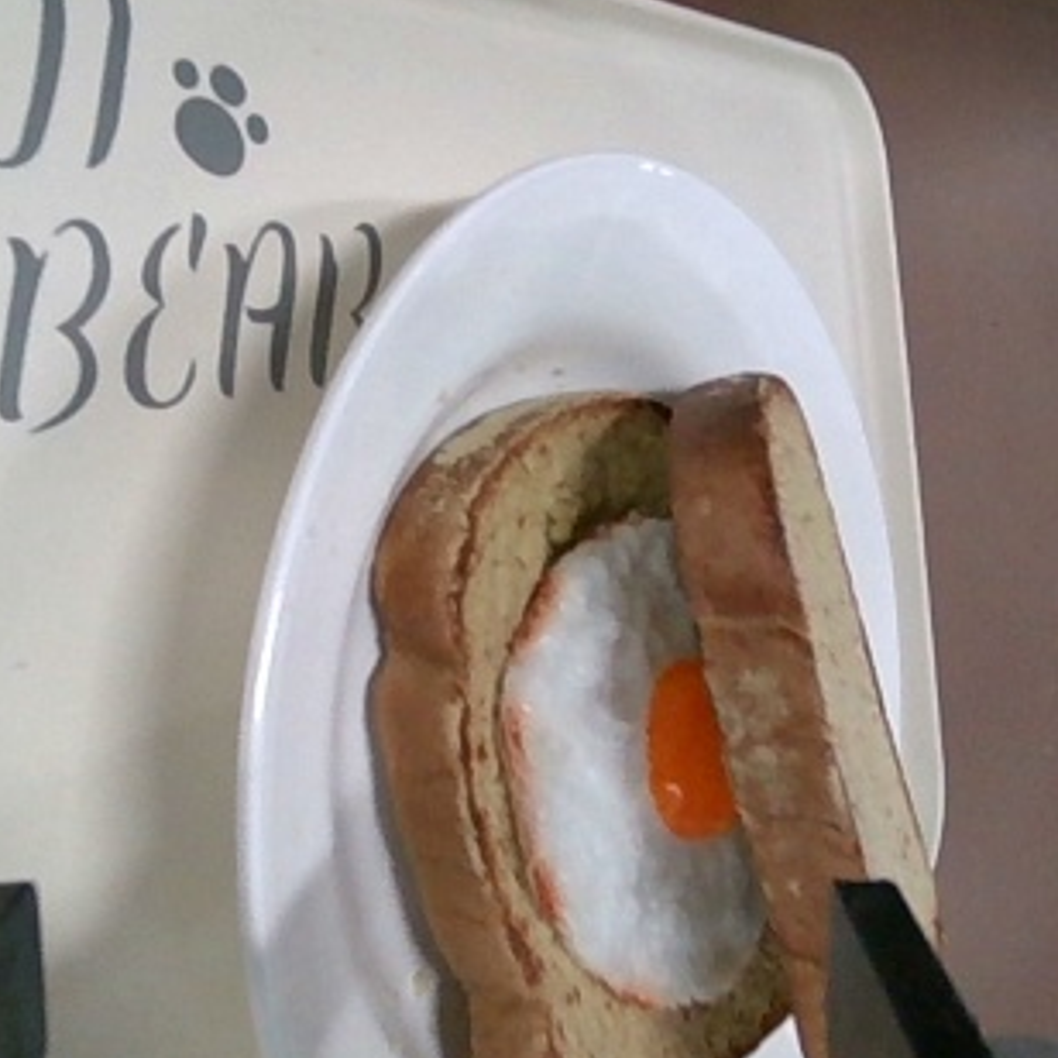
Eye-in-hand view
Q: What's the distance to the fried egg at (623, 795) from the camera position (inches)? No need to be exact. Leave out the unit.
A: 9
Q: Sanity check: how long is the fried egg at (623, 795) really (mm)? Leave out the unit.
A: 86
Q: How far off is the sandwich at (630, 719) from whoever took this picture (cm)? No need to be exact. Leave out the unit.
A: 24
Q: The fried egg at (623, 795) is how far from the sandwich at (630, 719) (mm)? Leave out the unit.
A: 13
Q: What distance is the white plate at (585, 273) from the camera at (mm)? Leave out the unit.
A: 269
